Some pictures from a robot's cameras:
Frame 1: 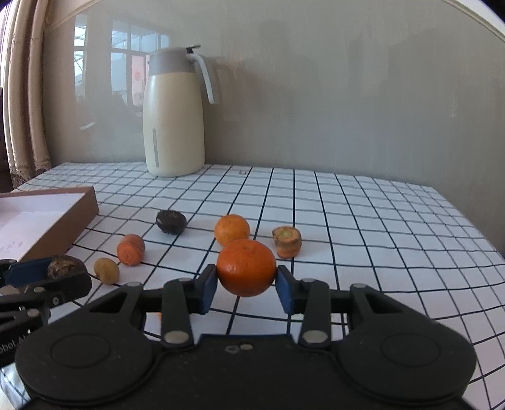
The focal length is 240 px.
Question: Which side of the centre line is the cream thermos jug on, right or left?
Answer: left

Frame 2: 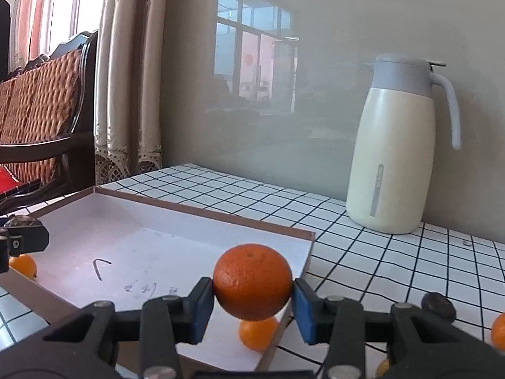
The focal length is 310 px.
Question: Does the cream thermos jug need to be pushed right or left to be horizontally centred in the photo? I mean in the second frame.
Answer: left

